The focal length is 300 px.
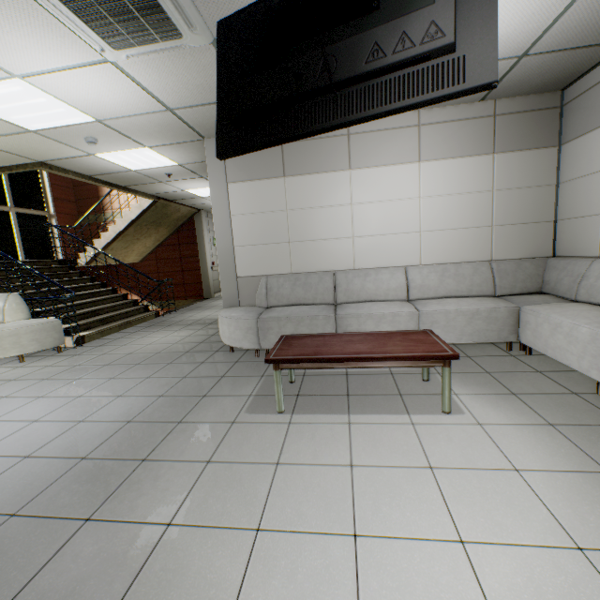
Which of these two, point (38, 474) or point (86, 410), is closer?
point (38, 474)

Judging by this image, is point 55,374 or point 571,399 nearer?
point 571,399

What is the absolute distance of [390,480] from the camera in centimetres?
184

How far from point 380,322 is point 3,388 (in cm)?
488

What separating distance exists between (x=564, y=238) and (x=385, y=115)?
13.6 ft

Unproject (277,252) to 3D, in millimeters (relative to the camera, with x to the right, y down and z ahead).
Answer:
(-356, -765, 4848)

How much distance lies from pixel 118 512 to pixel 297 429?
49.6 inches

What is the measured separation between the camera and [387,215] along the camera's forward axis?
4535mm

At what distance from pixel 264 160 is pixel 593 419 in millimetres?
4770

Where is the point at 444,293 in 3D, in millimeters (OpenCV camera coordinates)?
(2092, -88, 4332)

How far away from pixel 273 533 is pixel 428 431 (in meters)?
1.36

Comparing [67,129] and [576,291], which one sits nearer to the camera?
[576,291]

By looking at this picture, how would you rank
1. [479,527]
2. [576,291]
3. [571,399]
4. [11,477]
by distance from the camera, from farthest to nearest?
[576,291]
[571,399]
[11,477]
[479,527]

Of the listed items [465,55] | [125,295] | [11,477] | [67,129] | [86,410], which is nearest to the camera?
[465,55]

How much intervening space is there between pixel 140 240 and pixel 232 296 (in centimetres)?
675

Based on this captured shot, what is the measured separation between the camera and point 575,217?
12.8 ft

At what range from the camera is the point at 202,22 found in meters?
2.38

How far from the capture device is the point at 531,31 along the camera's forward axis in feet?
9.14

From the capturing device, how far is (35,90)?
10.3 feet

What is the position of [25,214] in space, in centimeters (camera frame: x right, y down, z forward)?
(-903, -283, 988)

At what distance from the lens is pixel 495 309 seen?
12.2 ft

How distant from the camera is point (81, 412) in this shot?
3.02 metres

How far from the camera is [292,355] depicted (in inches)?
104
